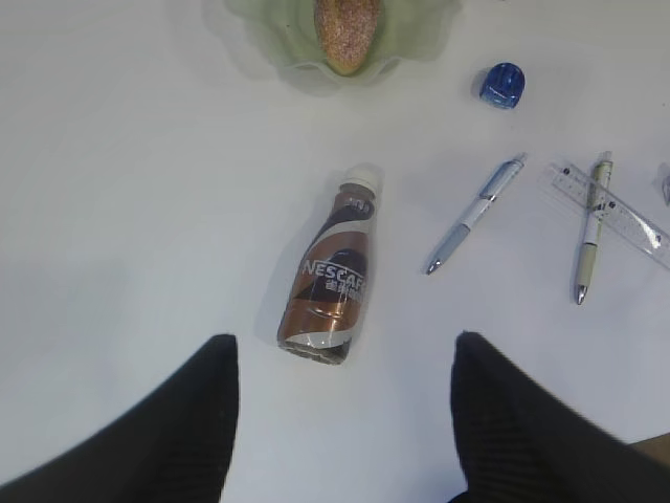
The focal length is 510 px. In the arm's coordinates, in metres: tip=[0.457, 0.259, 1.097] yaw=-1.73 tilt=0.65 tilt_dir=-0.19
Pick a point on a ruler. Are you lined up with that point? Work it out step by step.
Ruler: at (568, 180)
Spot straight below the gripper: (330, 379)
Error right in the picture ≈ 0.216 m
Error up in the picture ≈ 0.180 m
Picture right, in the arm's axes = (cos(yaw), sin(yaw)) = (cos(-1.73), sin(-1.73)) = (-0.159, -0.987)
Picture up, in the arm's axes = (-sin(yaw), cos(yaw)) = (0.987, -0.159)
Move = error right * picture right + error up * picture up = 0.216 * (-0.159, -0.987) + 0.180 * (0.987, -0.159) = (0.143, -0.242) m
Target = tip + move = (0.457, 0.259) + (0.143, -0.242) = (0.600, 0.017) m
Length of the move = sqrt(0.143^2 + (-0.242)^2) = 0.281 m
Lined up (within 0.02 m)? 0.281 >= 0.02, so no
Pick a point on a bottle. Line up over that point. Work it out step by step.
Bottle: at (321, 319)
Spot straight below the gripper: (330, 379)
Error right in the picture ≈ -0.008 m
Error up in the picture ≈ 0.043 m
Picture right, in the arm's axes = (cos(yaw), sin(yaw)) = (cos(-1.73), sin(-1.73)) = (-0.159, -0.987)
Picture up, in the arm's axes = (-sin(yaw), cos(yaw)) = (0.987, -0.159)
Move = error right * picture right + error up * picture up = -0.008 * (-0.159, -0.987) + 0.043 * (0.987, -0.159) = (0.044, 0.001) m
Target = tip + move = (0.457, 0.259) + (0.044, 0.001) = (0.501, 0.260) m
Length of the move = sqrt(0.044^2 + 0.001^2) = 0.044 m
Lined up already (within 0.02 m)? 0.044 >= 0.02, so no
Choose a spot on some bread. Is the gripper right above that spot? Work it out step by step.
Bread: at (345, 23)
Spot straight below the gripper: (330, 379)
Error right in the picture ≈ 0.008 m
Error up in the picture ≈ 0.305 m
Picture right, in the arm's axes = (cos(yaw), sin(yaw)) = (cos(-1.73), sin(-1.73)) = (-0.159, -0.987)
Picture up, in the arm's axes = (-sin(yaw), cos(yaw)) = (0.987, -0.159)
Move = error right * picture right + error up * picture up = 0.008 * (-0.159, -0.987) + 0.305 * (0.987, -0.159) = (0.300, -0.056) m
Target = tip + move = (0.457, 0.259) + (0.300, -0.056) = (0.757, 0.203) m
Length of the move = sqrt(0.300^2 + (-0.056)^2) = 0.305 m
Lined up (within 0.02 m)? 0.305 >= 0.02, so no
